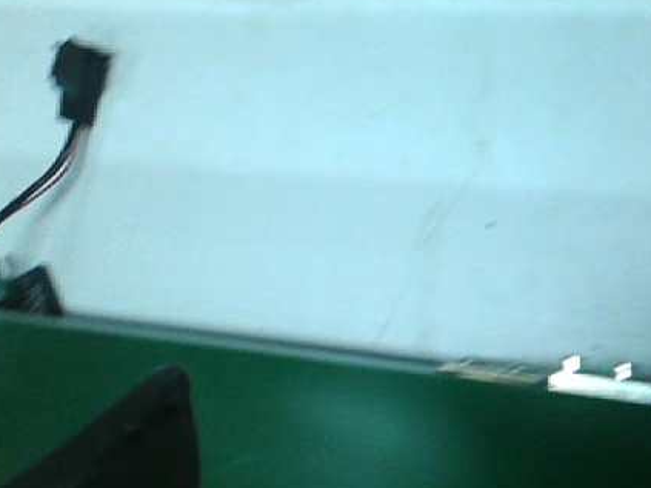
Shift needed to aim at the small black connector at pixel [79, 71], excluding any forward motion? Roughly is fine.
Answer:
Left: 16 cm, then up: 1 cm
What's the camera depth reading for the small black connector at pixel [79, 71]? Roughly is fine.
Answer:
35 cm
